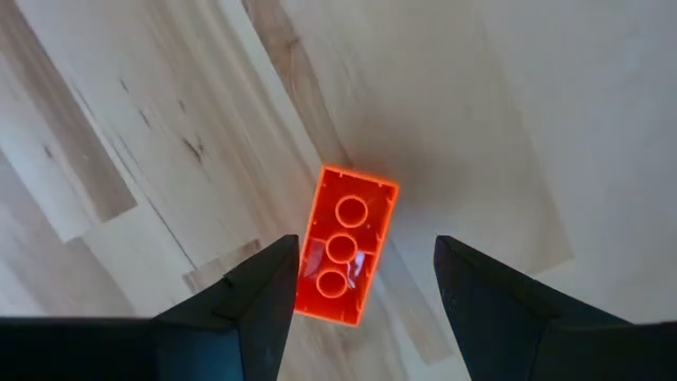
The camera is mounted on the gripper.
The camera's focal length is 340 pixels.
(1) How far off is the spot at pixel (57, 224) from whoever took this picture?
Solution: Approximately 0.163 m
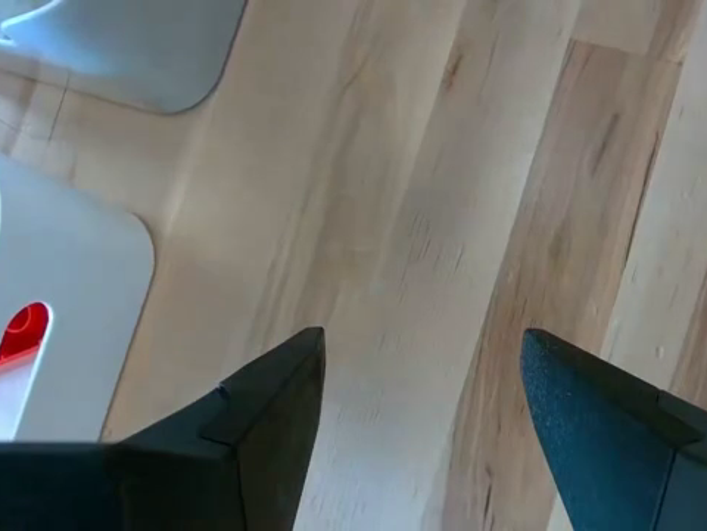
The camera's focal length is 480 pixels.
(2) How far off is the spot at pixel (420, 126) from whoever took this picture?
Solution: Approximately 0.190 m
